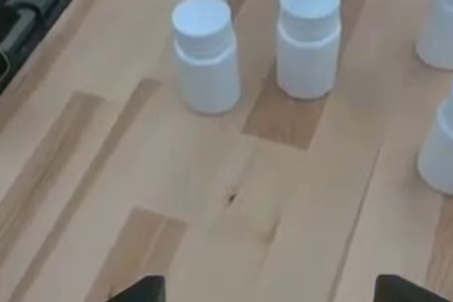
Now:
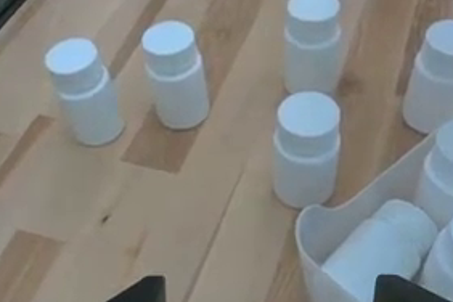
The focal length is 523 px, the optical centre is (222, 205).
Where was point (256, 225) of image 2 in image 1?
[401, 211]
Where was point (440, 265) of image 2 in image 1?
out of view
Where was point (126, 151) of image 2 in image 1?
[246, 122]
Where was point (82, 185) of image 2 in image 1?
[201, 159]
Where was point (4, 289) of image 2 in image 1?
[128, 273]
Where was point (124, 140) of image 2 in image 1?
[242, 110]
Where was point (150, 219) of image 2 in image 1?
[281, 200]
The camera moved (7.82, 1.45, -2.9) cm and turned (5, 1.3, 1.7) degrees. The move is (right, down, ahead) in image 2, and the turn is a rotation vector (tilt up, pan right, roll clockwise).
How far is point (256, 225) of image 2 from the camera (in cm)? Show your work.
Same point in image 1: (401, 211)
Lens distortion: small
Without the rotation = (401, 211) rotated by (-5, -1.3, -1.7) degrees = (389, 251)
Disparity in x = 389 - 256 = 133 px
Pixels from centre = 389 - 222 = 167 px
Depth = (focal length × move right - pixels from centre × move ahead) / disparity = (523 × 7.82 - 167 × (-2.9)) / 133 = (4089.86 - (-484.3)) / 133 = 4574.16 / 133 = 34.4 cm
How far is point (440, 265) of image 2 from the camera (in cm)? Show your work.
Same point in image 1: out of view, so can't triangulate
Estimated depth ≈ 25.3 cm
